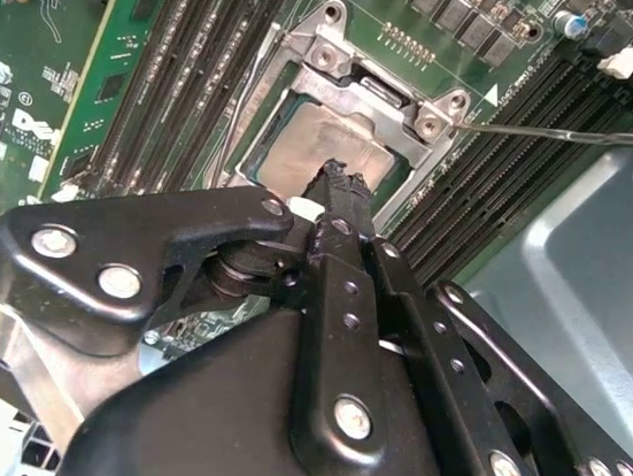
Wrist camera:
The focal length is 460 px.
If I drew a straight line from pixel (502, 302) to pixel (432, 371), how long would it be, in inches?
5.0
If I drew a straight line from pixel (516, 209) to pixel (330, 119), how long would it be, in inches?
3.5
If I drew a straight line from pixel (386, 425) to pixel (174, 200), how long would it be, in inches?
2.3
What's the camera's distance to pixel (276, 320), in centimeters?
8.3
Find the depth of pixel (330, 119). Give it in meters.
0.165
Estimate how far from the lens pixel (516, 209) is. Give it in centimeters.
19.4
